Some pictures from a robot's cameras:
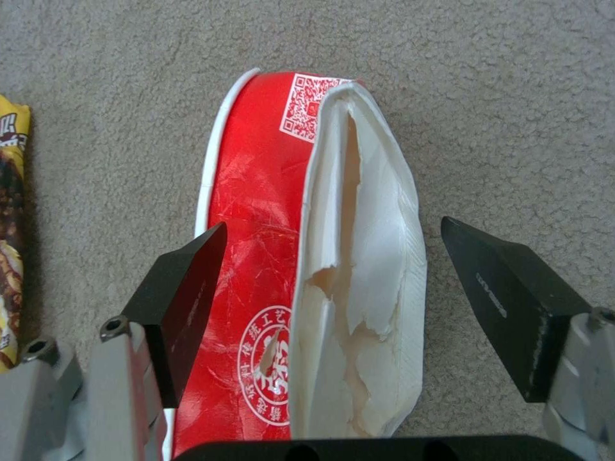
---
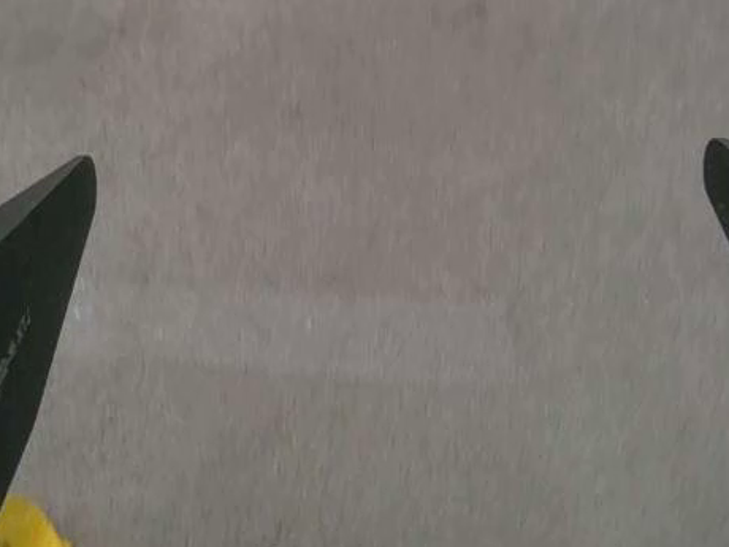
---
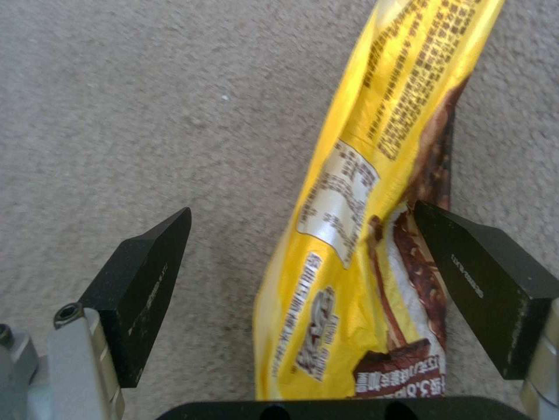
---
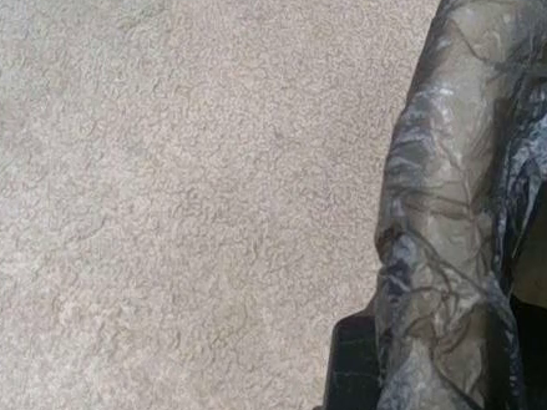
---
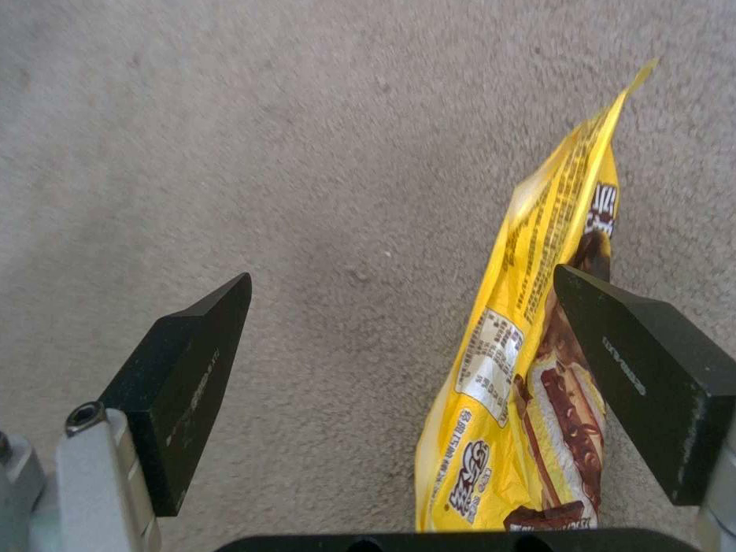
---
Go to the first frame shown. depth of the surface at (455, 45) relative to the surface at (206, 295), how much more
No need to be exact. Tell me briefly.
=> 4cm farther.
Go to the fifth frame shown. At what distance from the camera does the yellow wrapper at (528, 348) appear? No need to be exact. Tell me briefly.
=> Approximately 14cm.
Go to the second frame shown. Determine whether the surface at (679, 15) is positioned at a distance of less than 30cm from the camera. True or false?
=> false
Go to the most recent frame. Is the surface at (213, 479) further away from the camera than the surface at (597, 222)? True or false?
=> true
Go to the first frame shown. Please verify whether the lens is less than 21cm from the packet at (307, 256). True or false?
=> true
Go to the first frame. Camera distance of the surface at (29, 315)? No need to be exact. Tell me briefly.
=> Estimated at 19cm.
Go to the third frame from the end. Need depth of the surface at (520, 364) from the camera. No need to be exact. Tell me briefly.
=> It's roughly 8cm from the lens.
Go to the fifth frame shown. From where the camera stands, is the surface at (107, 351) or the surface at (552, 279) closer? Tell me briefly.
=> It looks like the surface at (552, 279) is nearer.
